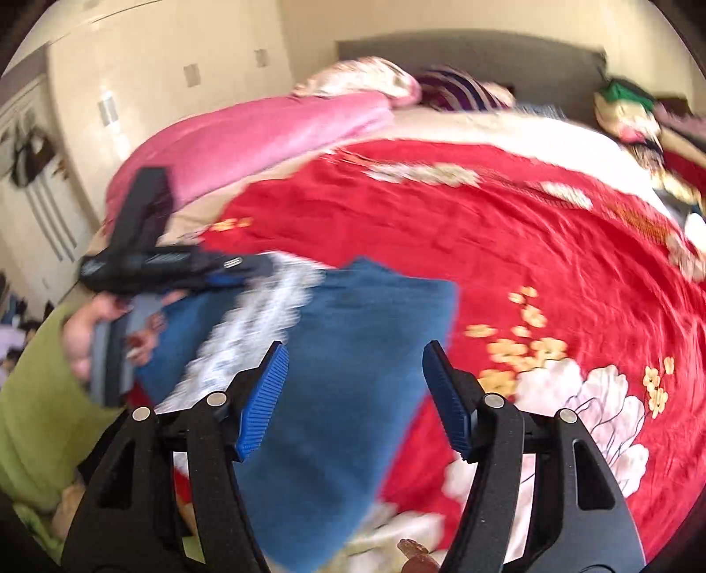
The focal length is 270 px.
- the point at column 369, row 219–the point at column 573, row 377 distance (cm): 28.8
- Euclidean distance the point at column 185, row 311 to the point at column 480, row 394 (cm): 27.1
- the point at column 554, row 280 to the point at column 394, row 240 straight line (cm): 18.6
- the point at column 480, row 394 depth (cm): 7.4
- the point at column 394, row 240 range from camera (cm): 30.5
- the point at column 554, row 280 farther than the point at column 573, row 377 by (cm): 8.2
